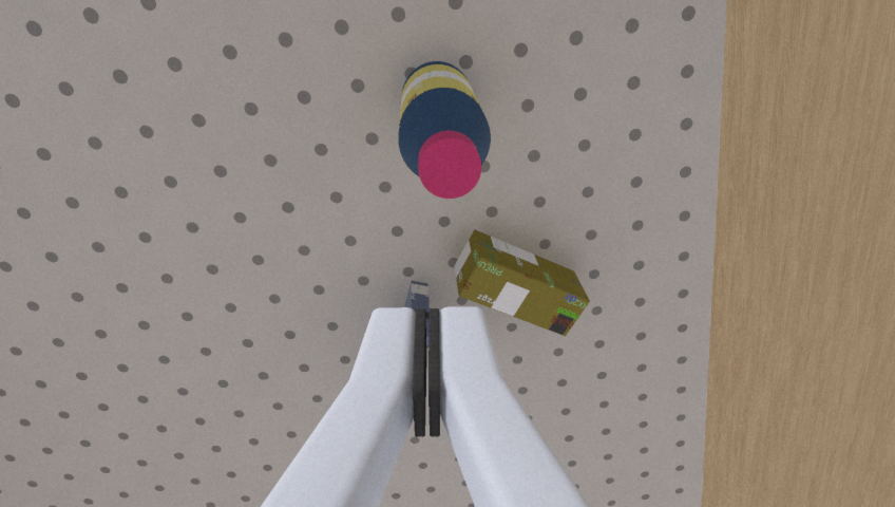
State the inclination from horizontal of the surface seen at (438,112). about 68 degrees
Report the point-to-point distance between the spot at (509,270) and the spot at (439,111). about 166 millimeters
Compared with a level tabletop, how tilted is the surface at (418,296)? about 90 degrees
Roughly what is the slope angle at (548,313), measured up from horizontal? about 0 degrees
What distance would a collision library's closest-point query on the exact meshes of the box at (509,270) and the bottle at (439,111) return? about 85 millimeters
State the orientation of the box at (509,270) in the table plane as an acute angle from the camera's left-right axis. about 26 degrees
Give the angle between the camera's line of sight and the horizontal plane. about 62 degrees
